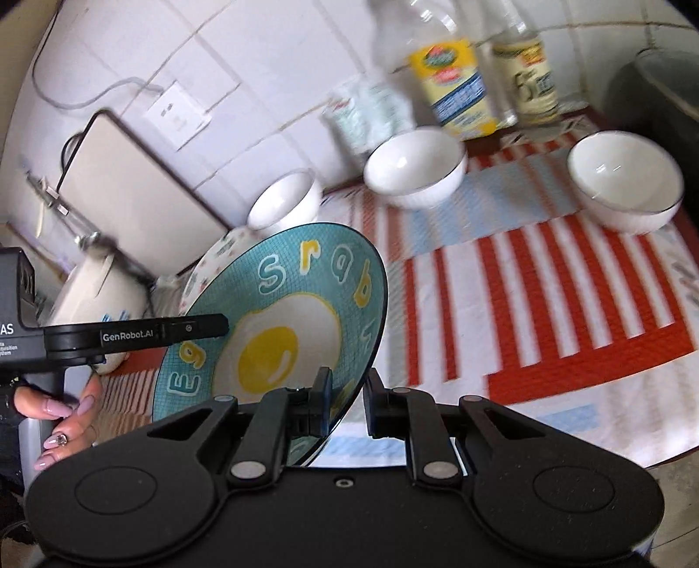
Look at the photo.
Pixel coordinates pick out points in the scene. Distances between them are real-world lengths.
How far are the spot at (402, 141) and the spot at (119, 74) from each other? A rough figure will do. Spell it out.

forty-four centimetres

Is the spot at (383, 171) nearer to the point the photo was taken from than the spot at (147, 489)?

no

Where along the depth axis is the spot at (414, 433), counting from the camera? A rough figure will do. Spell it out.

seven centimetres

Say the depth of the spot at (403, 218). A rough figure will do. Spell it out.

thirty-eight centimetres

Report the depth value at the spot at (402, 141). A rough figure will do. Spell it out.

thirty-six centimetres

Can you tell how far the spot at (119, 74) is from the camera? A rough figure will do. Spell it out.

thirty-one centimetres

